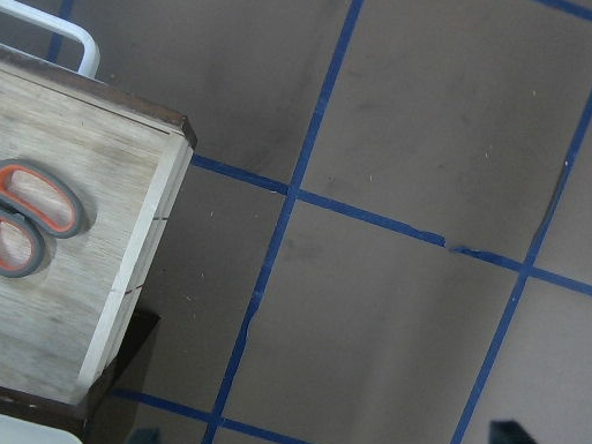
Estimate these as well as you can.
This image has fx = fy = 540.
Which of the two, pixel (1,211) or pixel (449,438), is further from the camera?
In terms of distance to the camera, between pixel (1,211) and pixel (449,438) the larger belongs to pixel (449,438).

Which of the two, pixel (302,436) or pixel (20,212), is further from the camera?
In terms of distance to the camera, between pixel (302,436) and pixel (20,212) the larger belongs to pixel (302,436).

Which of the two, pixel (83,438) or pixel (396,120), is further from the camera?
In terms of distance to the camera, between pixel (83,438) and pixel (396,120) the larger belongs to pixel (396,120).

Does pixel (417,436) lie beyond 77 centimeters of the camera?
no

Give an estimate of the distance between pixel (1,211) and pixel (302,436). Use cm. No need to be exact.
Measured in 3D, the distance from pixel (1,211) to pixel (302,436) is 35 centimeters.

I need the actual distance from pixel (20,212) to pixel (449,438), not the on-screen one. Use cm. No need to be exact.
Between pixel (20,212) and pixel (449,438), the distance is 45 centimeters.

